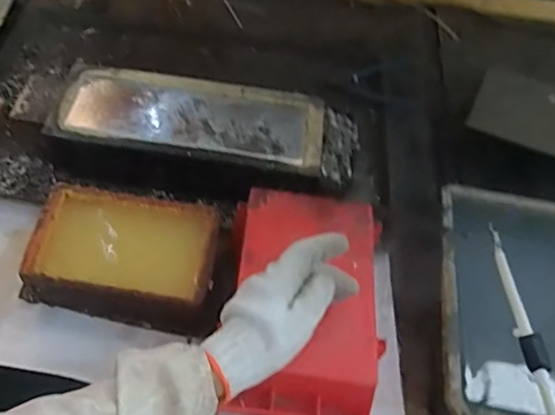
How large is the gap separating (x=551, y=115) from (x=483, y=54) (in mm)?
301

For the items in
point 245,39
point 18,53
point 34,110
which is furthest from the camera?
point 245,39

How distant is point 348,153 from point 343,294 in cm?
26.3

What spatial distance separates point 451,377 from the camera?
0.569m

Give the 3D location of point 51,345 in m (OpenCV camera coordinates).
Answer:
(-0.248, 0.152, 0.578)

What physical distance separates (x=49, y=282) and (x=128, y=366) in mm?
231

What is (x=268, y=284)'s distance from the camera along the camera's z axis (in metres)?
0.457

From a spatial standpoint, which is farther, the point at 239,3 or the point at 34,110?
the point at 239,3

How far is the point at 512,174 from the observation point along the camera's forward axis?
2.767 ft

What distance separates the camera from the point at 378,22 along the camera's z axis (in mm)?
1029

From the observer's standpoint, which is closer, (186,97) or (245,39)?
(186,97)

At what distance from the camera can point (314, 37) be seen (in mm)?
987

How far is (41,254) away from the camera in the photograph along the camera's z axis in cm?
58.5

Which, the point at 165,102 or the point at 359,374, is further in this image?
the point at 165,102

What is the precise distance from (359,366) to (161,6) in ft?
2.544

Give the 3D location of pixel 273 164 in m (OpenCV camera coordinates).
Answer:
(-0.006, -0.052, 0.685)

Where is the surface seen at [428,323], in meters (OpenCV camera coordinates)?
(0.182, 0.142, 0.694)

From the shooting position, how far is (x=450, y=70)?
1.031 m

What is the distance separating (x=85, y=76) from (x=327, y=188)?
361 millimetres

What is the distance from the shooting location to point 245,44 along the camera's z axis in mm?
976

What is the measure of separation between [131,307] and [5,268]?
0.176 m

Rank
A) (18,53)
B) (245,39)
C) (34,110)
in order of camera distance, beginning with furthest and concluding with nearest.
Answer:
(245,39)
(18,53)
(34,110)

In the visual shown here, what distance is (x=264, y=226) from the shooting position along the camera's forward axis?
1.932 ft
